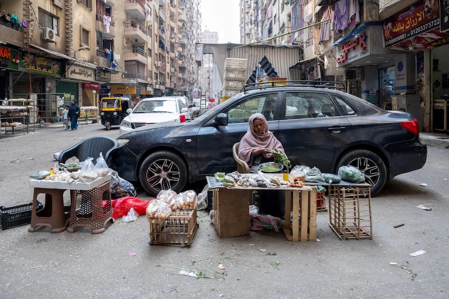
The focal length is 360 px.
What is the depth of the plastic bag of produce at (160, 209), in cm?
380.3
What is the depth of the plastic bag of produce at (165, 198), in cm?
422.7
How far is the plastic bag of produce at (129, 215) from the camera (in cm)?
477.7
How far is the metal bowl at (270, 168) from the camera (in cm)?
481.6
